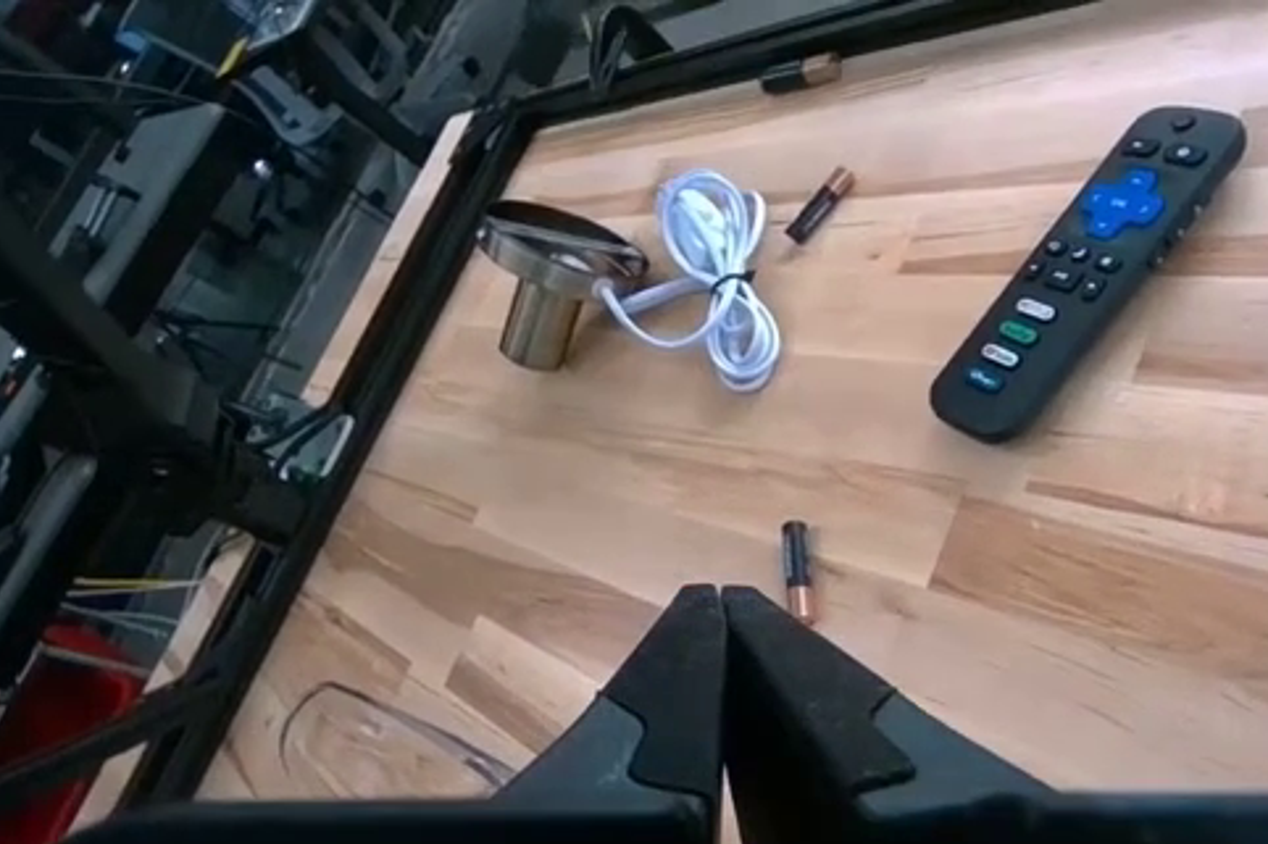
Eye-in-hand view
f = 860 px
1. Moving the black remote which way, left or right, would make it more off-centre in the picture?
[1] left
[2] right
[2]
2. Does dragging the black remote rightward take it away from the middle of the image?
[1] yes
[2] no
[1]
